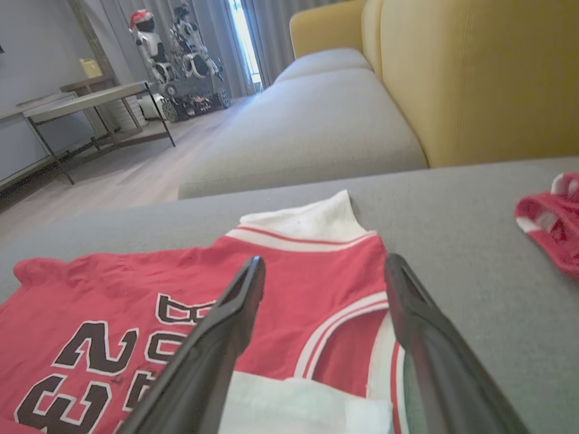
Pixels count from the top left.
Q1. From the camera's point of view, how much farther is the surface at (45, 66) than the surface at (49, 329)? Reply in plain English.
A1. The depth gap between the surface at (49, 329) and the farther surface at (45, 66) is 2.421 m.

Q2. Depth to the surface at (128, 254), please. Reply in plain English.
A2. The surface at (128, 254) sits 0.344 m from the camera.

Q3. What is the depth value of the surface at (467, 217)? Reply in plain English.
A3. The surface at (467, 217) sits 0.279 m from the camera.

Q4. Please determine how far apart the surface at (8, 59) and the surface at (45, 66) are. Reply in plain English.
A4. In the real scene, the surface at (8, 59) and the surface at (45, 66) are separated by 0.297 m, point to point.

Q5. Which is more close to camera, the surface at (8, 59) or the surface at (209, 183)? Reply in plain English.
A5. Of the surface at (8, 59) and the surface at (209, 183), nearest the camera position is the surface at (209, 183).

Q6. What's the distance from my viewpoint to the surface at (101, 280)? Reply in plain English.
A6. The picture puts the surface at (101, 280) at a depth of 0.319 m.

